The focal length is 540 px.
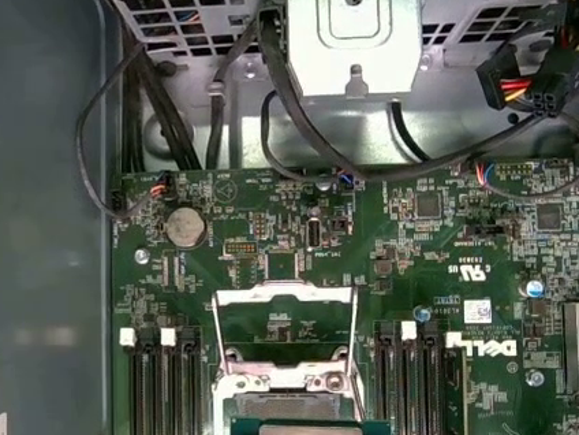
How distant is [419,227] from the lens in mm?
278

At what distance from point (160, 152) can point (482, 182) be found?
0.17 metres

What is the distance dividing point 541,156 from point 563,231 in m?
0.04

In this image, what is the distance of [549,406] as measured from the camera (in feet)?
0.88

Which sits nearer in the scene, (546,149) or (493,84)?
(493,84)

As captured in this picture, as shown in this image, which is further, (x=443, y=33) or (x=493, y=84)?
(x=443, y=33)

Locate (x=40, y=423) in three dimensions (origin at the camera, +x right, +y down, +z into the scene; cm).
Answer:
(-9.5, 7.8, 19.3)

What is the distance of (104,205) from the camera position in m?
0.25

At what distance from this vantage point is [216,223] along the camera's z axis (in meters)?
0.28

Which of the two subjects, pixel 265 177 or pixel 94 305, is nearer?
pixel 94 305

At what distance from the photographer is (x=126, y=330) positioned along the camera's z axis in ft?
0.84

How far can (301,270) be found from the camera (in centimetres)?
27.5

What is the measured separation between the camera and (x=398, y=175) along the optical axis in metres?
0.27

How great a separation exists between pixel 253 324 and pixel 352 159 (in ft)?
0.34

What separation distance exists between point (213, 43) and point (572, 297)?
0.22 metres

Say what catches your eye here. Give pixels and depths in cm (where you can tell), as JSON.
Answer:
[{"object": "green motherboard", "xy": [462, 246], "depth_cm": 27.7}, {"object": "cpu cover", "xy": [284, 292]}]

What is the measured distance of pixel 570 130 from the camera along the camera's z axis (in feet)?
0.97

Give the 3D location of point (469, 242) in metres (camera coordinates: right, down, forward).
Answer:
(0.089, 0.013, 0.277)
